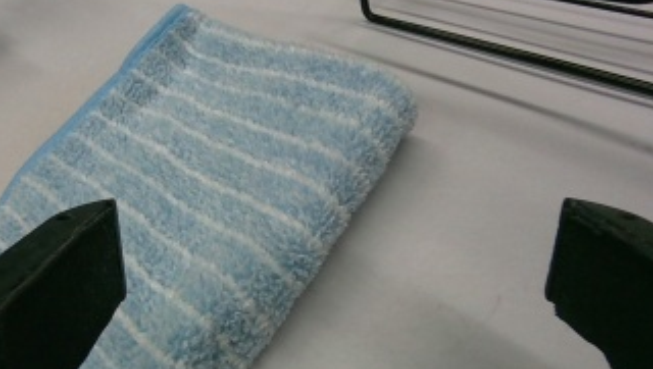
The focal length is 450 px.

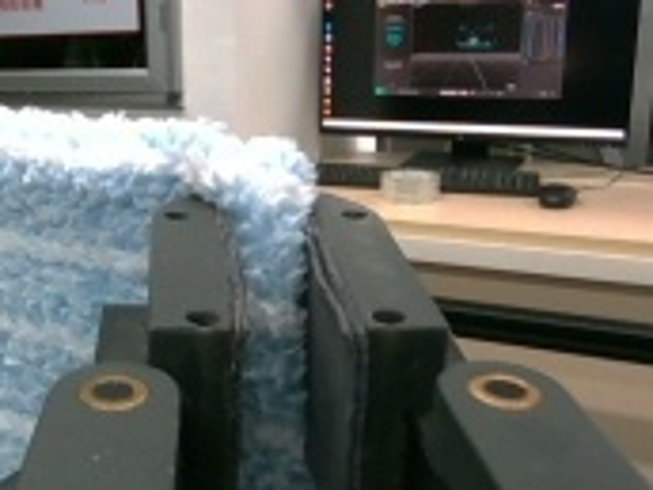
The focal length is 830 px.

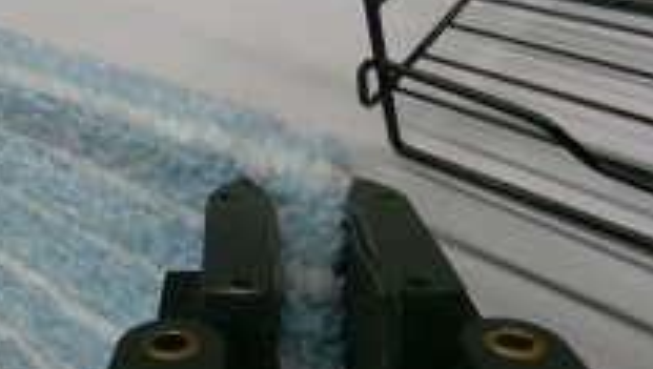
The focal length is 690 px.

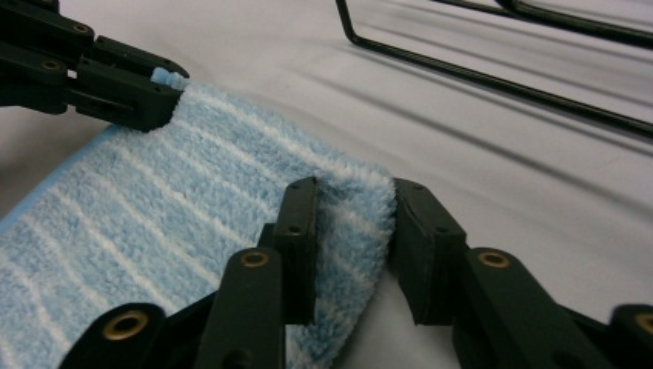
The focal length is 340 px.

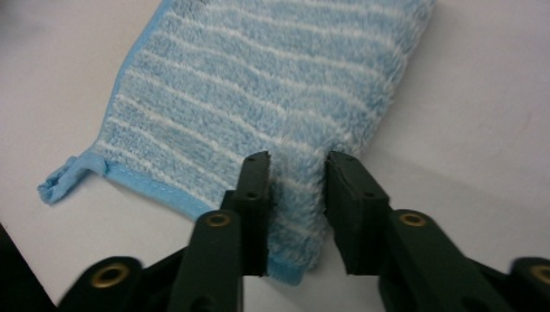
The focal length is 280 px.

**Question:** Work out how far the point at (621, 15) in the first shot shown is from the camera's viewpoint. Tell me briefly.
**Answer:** Roughly 209 mm from the viewpoint.

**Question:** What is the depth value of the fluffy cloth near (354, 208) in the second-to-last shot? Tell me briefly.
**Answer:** 93 mm from the camera.

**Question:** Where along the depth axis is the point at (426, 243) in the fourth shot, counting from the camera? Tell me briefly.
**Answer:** The depth is 70 mm.

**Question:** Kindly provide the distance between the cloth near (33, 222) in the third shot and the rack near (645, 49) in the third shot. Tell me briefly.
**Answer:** It's about 227 mm.

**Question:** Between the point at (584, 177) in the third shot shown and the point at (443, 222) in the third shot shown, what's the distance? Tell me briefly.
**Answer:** ~48 mm

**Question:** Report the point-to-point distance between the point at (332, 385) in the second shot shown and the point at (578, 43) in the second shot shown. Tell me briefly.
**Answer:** Just about 1666 mm.

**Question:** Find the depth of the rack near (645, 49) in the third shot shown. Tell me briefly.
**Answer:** Approximately 270 mm.

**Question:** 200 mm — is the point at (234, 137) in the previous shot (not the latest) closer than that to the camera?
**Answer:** yep

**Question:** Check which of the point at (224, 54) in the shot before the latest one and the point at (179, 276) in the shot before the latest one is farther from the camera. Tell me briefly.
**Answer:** It's the point at (224, 54) in the shot before the latest one.

